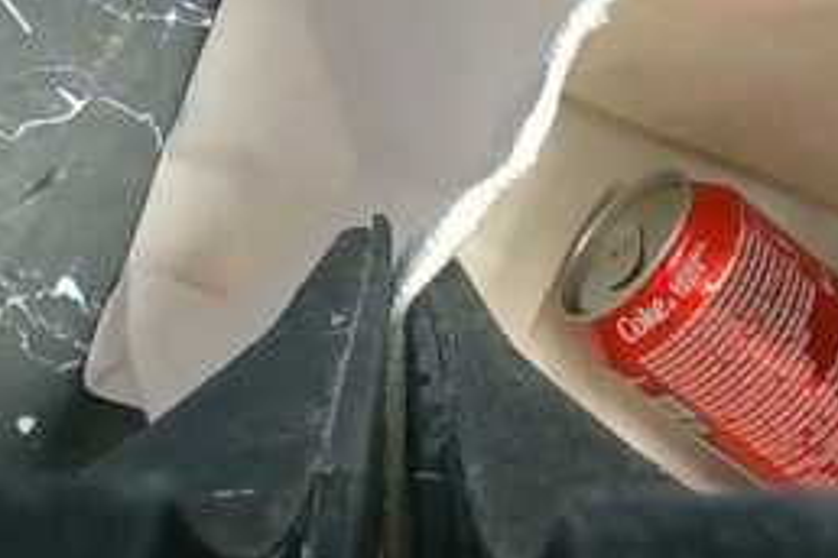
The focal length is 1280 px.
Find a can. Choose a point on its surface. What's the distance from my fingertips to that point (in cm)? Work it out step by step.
Where the fingertips would meet: pixel (396, 271), depth ~ 14.9 cm
Can: pixel (706, 303), depth ~ 34.9 cm
Forward = object depth - fingertip depth = 34.9 - 14.9 = 20.0 cm
Right of the fingertips ~ 8.3 cm
Down from the fingertips ~ 3.4 cm
Distance = sqrt(forward**2 + right**2 + down**2) = sqrt(20.0**2 + 8.3**2 + 3.4**2) = 21.9 cm
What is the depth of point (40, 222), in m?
0.345
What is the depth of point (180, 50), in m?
0.368
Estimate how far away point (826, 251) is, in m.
0.417
